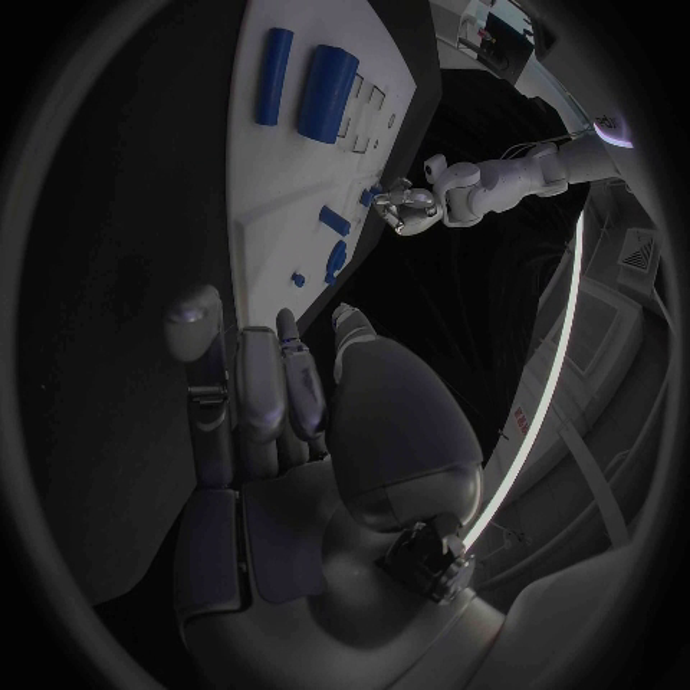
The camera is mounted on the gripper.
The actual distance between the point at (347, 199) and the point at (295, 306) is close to 6.2 inches.
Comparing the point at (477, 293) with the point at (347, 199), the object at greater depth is the point at (477, 293).
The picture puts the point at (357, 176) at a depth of 9.8 inches.
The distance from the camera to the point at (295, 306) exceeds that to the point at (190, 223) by 8.4 inches.
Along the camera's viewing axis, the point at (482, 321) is 31.7 inches out.
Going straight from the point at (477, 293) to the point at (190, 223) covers 40.9 inches.
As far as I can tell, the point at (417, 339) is 34.0 inches from the camera.
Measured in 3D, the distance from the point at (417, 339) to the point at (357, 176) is 28.6 inches.
